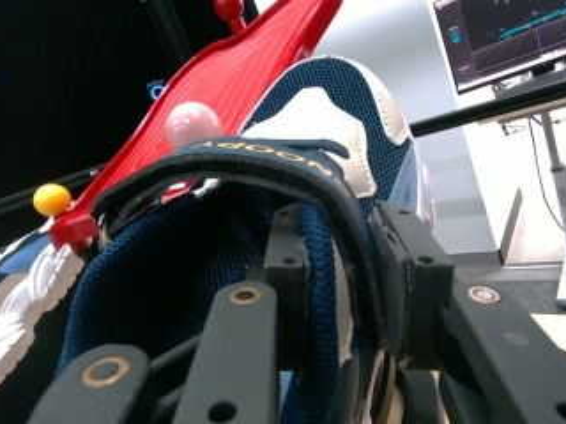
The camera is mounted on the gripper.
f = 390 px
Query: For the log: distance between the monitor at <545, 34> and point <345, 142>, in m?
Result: 1.576m
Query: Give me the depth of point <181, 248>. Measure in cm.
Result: 11.6cm
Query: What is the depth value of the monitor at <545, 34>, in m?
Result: 1.281m
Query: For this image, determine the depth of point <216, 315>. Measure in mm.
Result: 65mm
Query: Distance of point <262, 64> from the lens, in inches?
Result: 13.0in
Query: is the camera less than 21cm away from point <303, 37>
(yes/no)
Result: No
